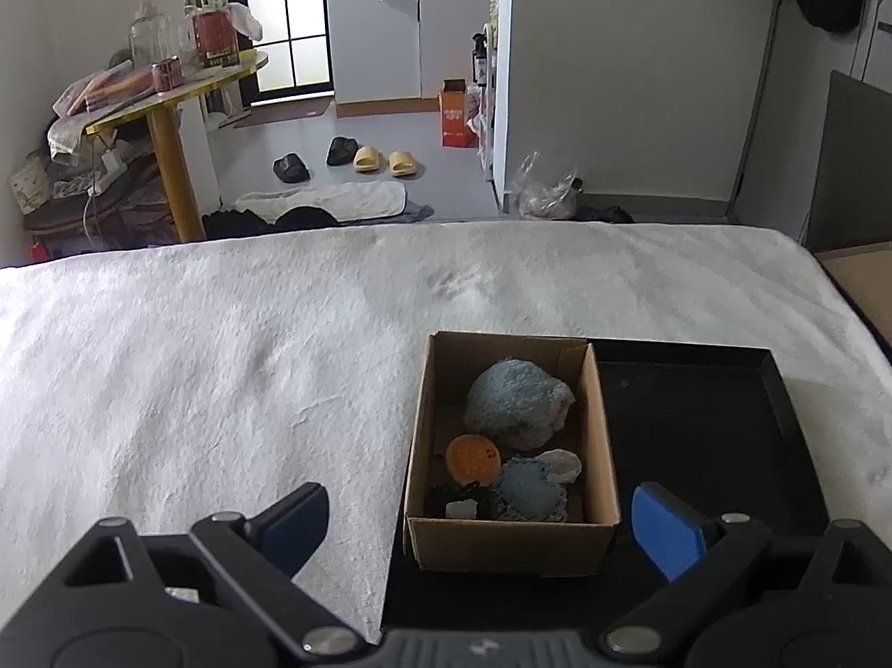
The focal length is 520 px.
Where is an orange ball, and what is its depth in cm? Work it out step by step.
Location: (471, 455)
Opposite edges: (446, 460), (501, 460)
Size in the image = 501 - 446 = 55 px
Actual size ≈ 4.5 cm
Depth = focal length · actual size / size in the image = 520 · 4.5 / 55 = 42.5 cm
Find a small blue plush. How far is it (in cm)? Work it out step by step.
Location: (517, 405)
Opposite edges: (472, 385), (564, 424)
Size in the image = √((564 - 472)² + (424 - 385)²) = 100 px
Actual size ≈ 8.4 cm
Depth = focal length · actual size / size in the image = 520 · 8.4 / 100 = 43.7 cm
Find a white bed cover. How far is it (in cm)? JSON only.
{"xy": [172, 386], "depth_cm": 52.5}
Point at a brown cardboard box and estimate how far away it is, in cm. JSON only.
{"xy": [486, 547], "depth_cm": 33.4}
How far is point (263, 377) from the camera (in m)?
0.540
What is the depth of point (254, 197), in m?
1.718
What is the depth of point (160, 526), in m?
0.392
